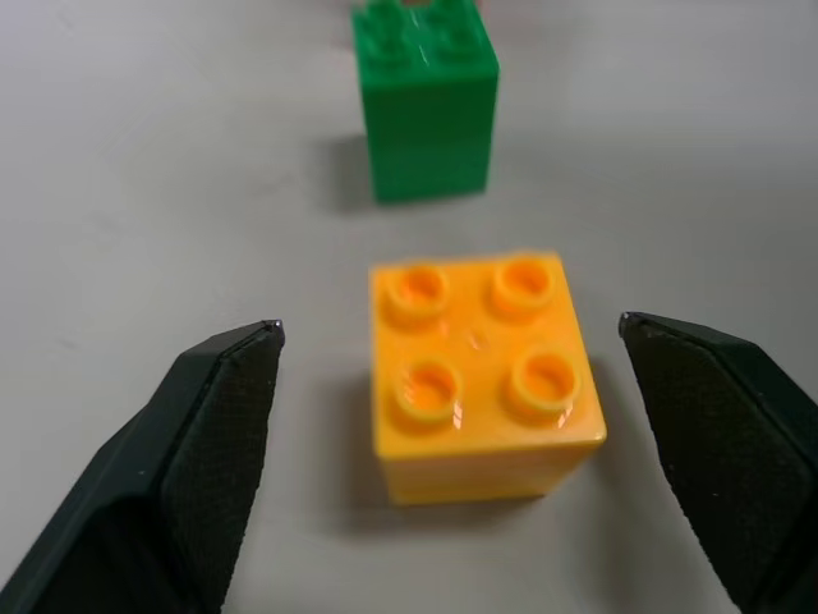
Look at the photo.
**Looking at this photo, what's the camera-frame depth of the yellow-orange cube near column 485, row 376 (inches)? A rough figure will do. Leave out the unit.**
3

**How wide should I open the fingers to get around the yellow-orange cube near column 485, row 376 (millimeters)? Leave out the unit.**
33

